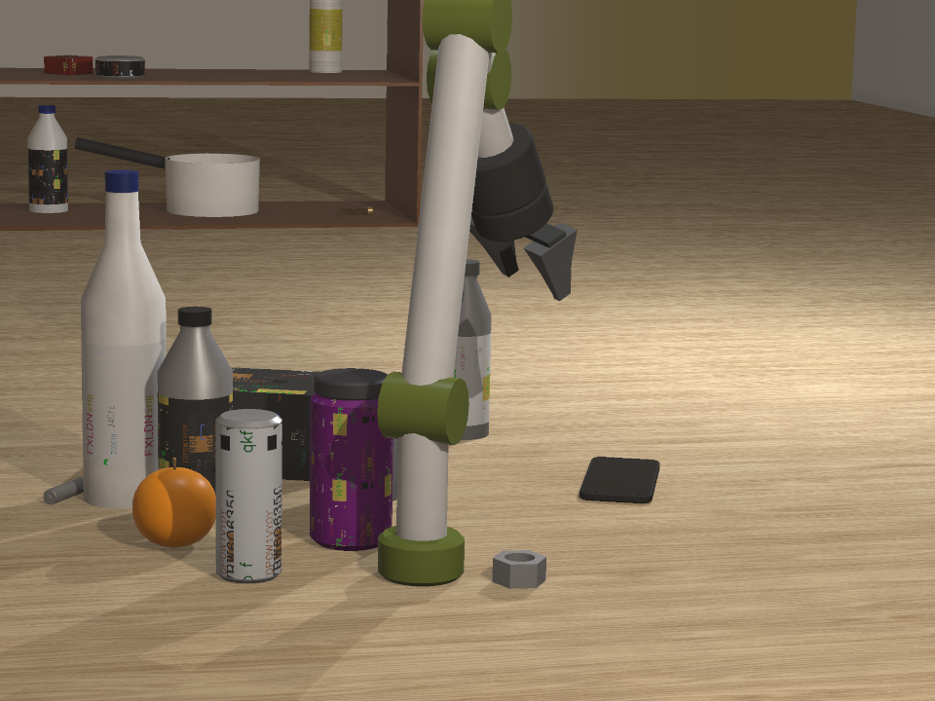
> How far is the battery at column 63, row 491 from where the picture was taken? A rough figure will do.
1.9 metres.
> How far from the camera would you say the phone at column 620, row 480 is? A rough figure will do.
2.0 metres.
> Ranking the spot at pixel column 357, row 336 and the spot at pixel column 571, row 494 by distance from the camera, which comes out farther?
The spot at pixel column 357, row 336.
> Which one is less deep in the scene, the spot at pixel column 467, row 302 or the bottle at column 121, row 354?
The bottle at column 121, row 354.
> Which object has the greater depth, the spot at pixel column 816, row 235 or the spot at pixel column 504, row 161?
The spot at pixel column 816, row 235.
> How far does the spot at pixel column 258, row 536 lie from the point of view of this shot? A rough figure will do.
1.7 metres.
